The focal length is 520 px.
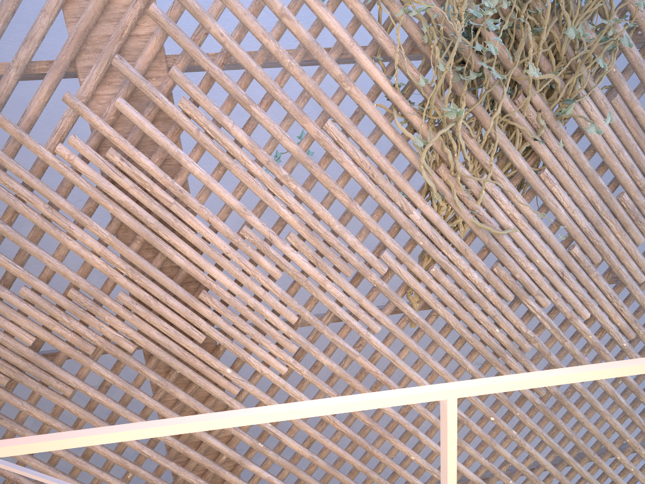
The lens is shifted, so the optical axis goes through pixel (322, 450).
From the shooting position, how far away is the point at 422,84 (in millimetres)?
1514

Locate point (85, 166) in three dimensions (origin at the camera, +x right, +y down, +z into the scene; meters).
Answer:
(-0.66, -0.80, 1.46)

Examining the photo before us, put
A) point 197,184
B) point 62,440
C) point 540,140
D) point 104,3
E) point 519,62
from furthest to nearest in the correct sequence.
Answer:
point 197,184 > point 540,140 > point 519,62 > point 104,3 > point 62,440

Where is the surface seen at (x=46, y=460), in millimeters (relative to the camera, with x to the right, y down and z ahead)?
(-1790, 64, 3367)

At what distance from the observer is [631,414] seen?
221 centimetres

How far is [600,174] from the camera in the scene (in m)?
1.85

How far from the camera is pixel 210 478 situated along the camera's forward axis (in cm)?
195

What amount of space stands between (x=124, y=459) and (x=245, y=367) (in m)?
1.60

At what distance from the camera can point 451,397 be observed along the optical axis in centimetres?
39

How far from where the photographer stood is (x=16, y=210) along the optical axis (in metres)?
1.46

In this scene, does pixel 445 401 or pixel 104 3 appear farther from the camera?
pixel 104 3

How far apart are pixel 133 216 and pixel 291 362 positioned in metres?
0.66

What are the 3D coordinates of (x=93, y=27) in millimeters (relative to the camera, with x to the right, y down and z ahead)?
(-626, -1157, 1418)

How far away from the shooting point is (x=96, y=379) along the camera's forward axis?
3.20 meters

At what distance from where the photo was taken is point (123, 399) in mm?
1773

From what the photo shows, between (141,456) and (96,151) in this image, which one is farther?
(141,456)

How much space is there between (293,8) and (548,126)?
88cm

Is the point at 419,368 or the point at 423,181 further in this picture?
the point at 423,181

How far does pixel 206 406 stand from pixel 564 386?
2.75 metres

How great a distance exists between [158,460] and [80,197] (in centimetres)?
188

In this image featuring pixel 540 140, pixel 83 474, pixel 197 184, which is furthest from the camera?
pixel 83 474

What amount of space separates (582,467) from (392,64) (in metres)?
1.69

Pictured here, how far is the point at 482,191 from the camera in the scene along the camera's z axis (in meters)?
1.71
